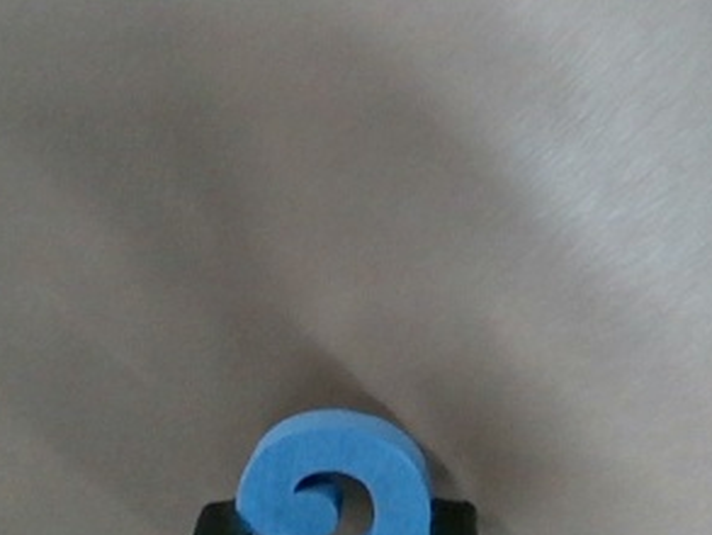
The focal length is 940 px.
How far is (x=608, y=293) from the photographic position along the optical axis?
15.8cm

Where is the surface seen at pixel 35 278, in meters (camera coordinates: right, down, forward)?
(-0.054, 0.002, 0.162)

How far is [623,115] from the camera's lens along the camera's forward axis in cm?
15.2

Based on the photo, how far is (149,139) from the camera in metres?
0.157

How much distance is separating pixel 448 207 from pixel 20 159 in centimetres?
7.2

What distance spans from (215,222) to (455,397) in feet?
0.166

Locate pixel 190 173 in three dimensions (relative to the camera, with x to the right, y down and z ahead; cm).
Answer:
(-2.7, -1.6, 15.8)

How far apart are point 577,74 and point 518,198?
0.023 meters

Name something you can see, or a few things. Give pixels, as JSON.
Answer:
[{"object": "blue ring letter", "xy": [334, 507]}]

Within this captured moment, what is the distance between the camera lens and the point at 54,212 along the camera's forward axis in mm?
160

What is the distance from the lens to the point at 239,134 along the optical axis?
15.6 cm

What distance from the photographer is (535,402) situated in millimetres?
162

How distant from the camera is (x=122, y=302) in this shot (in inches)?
6.39

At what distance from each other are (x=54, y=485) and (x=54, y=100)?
67mm

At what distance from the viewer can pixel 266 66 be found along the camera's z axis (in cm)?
15.4
